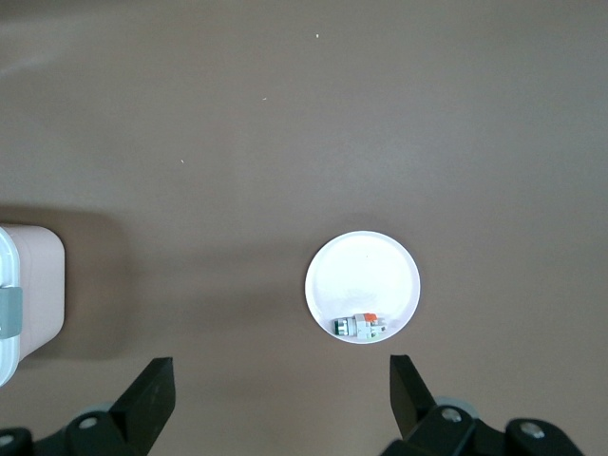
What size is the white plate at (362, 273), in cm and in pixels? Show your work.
True size: about 18.4 cm
Edge pixels: (305, 287), (419, 287)
Apparent size = 419 - 305 = 114 px
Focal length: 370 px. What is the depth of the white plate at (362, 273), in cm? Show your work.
Depth = focal length * true size / apparent size = 370 * 18.4 / 114 = 59.7 cm
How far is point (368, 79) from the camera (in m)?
0.581
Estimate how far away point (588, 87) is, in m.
0.574
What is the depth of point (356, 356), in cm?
61.7
